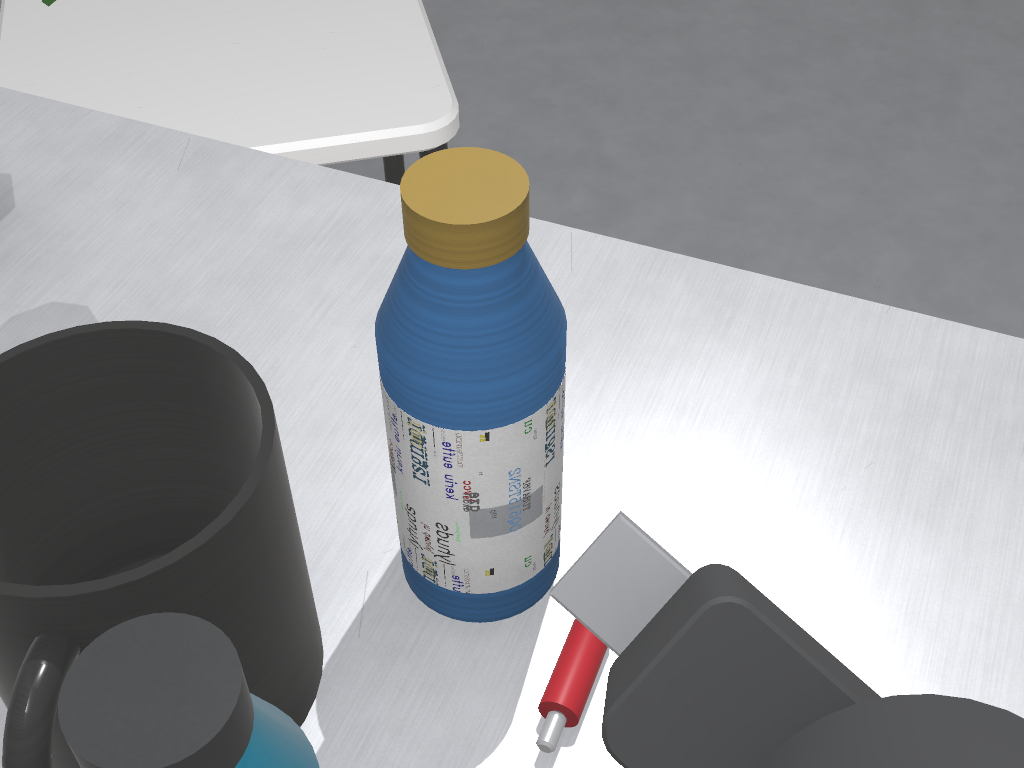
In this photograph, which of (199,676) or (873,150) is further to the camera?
(873,150)

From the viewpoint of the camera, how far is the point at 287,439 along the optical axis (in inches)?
16.72

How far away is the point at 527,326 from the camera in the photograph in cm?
30.1

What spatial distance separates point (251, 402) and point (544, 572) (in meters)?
0.11

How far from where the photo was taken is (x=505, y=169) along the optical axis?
292 mm

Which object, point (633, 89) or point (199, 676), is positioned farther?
point (633, 89)

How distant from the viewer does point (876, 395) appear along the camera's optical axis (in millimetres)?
437

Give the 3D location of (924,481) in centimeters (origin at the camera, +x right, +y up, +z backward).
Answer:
(13.6, -3.2, -40.9)

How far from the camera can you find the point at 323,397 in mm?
439

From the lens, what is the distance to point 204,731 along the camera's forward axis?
0.658 ft

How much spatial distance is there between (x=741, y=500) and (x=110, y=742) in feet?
0.81

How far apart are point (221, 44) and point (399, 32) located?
0.18 meters

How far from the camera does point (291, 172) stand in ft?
1.75

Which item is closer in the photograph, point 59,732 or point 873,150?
point 59,732

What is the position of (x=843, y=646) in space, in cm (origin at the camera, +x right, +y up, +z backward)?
(9.7, -7.7, -36.5)

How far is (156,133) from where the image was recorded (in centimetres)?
55.4

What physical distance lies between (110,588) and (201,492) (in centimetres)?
10.3
